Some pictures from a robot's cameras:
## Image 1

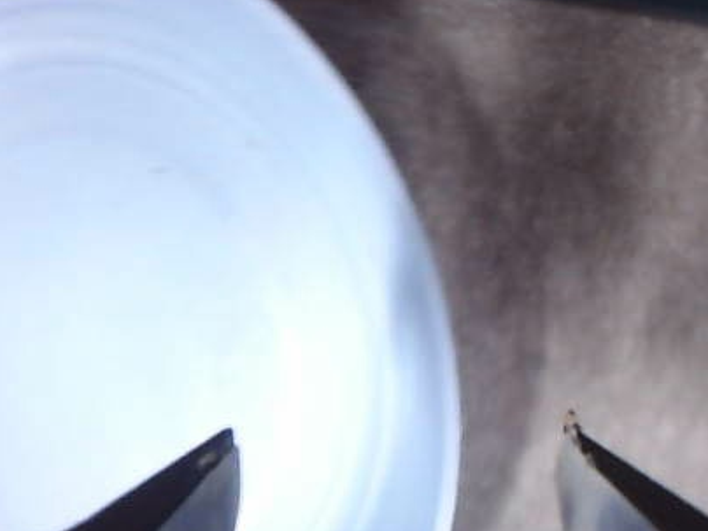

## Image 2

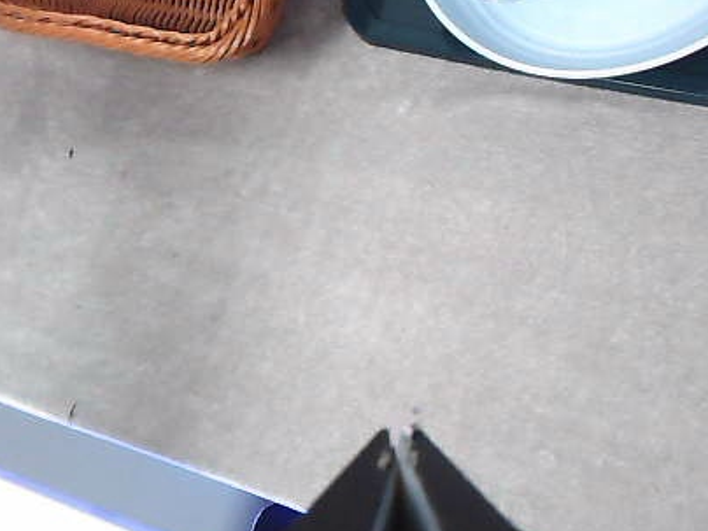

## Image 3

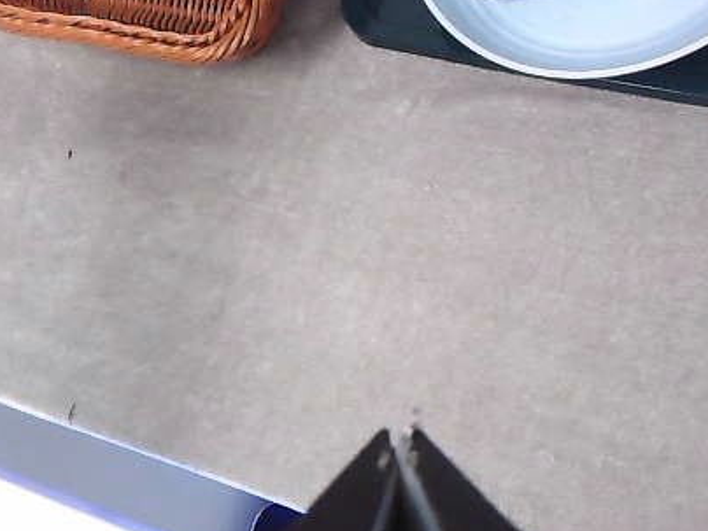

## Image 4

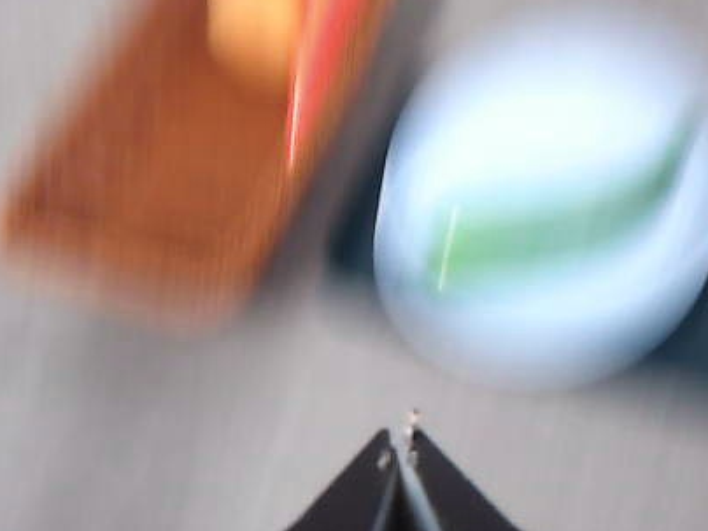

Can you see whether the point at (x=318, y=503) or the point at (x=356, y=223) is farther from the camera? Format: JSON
{"answer": "point at (x=356, y=223)"}
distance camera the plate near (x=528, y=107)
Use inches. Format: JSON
{"answer_in": 20.3}
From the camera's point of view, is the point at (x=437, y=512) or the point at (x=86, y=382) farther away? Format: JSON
{"answer": "point at (x=86, y=382)"}
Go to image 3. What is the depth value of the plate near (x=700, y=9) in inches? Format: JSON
{"answer_in": 14.5}
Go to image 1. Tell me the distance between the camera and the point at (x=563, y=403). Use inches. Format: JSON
{"answer_in": 6.2}
